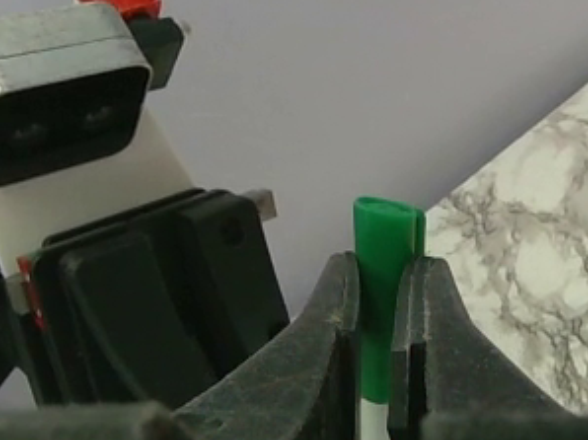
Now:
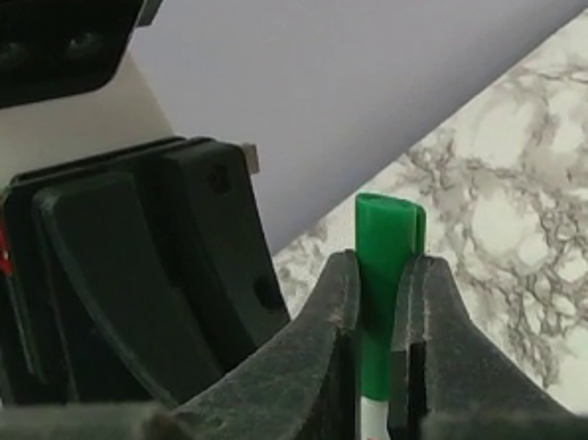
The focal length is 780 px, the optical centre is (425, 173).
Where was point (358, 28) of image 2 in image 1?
[401, 75]
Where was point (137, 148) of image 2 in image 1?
moved
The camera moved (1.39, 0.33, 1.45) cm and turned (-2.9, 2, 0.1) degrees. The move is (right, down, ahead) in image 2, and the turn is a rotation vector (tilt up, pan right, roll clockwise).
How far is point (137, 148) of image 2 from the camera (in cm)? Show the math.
Same point in image 1: it moved, so can't triangulate
Estimated depth: about 20.9 cm
